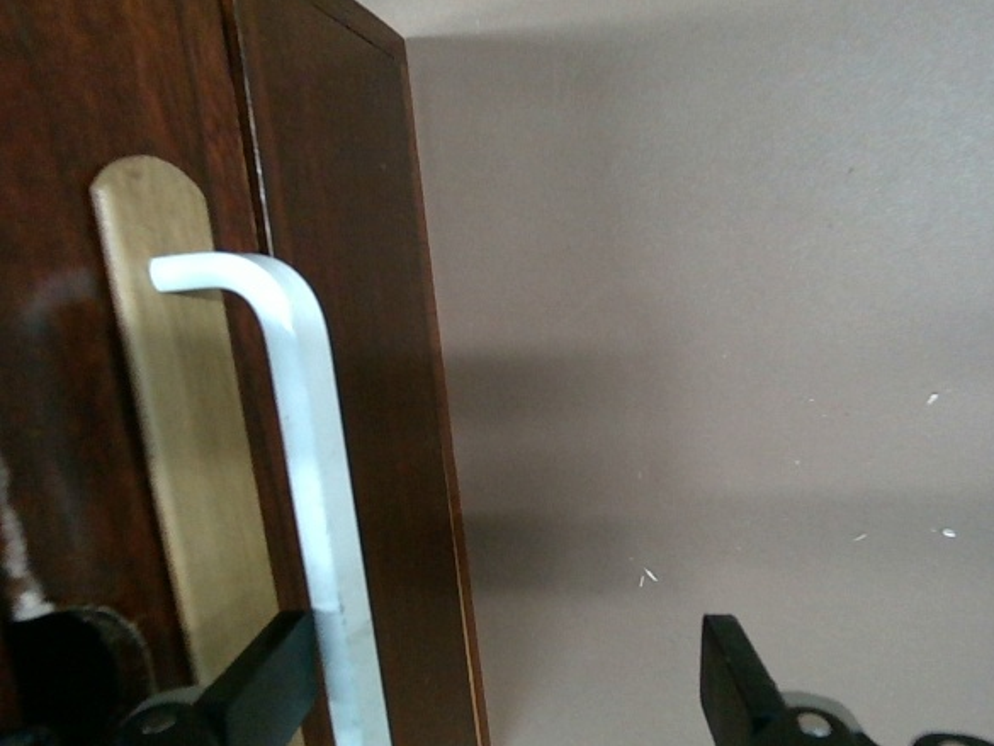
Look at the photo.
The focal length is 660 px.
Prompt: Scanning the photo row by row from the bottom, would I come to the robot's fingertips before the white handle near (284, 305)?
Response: Yes.

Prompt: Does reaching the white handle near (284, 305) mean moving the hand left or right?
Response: Left, judging by the image.

